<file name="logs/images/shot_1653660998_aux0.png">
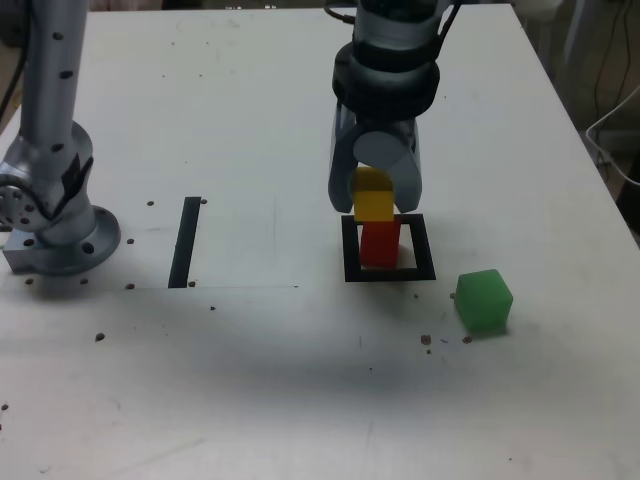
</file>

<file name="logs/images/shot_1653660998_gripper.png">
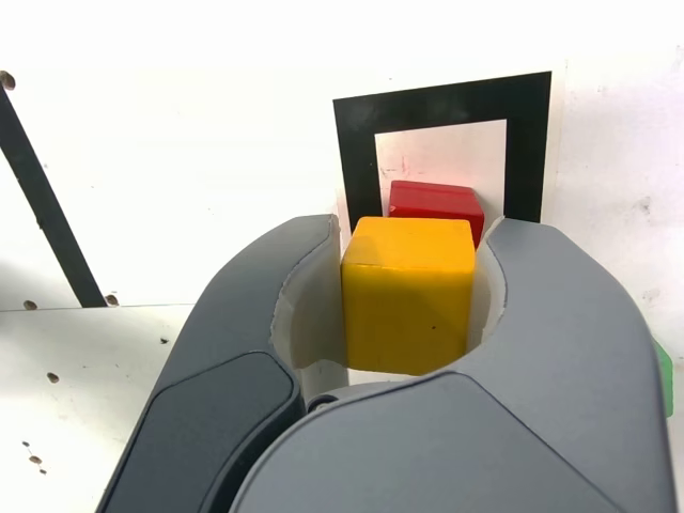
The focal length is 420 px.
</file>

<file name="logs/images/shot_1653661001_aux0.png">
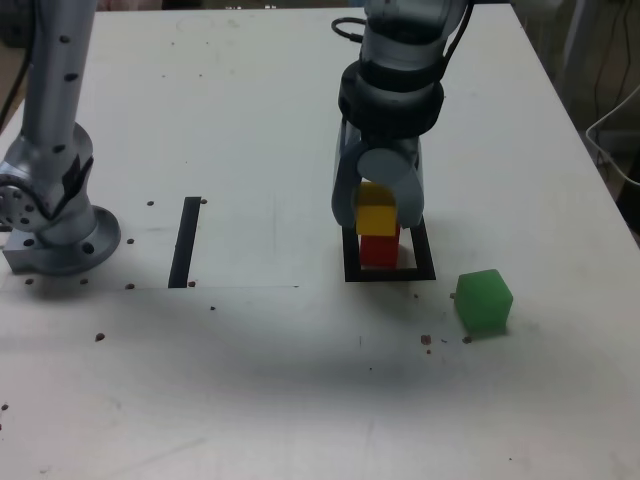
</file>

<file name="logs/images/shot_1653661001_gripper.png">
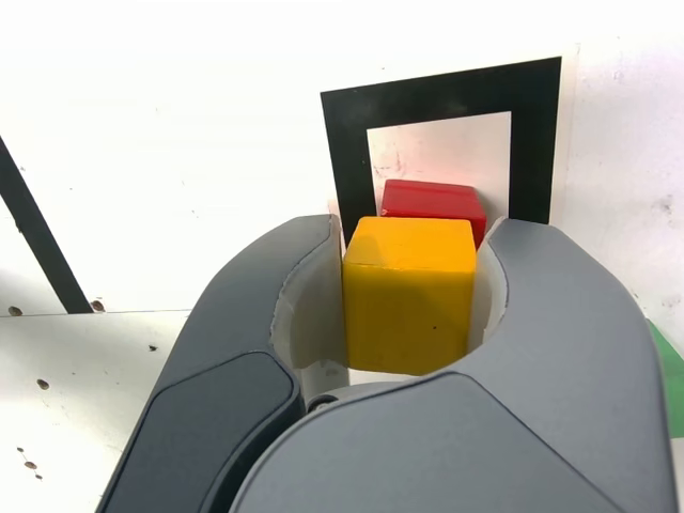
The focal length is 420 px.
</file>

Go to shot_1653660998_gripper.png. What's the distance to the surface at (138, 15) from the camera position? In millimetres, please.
191 mm
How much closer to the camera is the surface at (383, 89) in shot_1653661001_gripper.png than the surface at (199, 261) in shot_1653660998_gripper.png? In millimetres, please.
72 mm
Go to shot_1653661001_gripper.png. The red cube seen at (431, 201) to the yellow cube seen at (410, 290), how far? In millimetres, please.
61 mm
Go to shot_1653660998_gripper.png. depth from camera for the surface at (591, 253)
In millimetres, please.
216 mm
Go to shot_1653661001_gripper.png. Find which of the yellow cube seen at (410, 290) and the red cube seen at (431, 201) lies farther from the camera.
the red cube
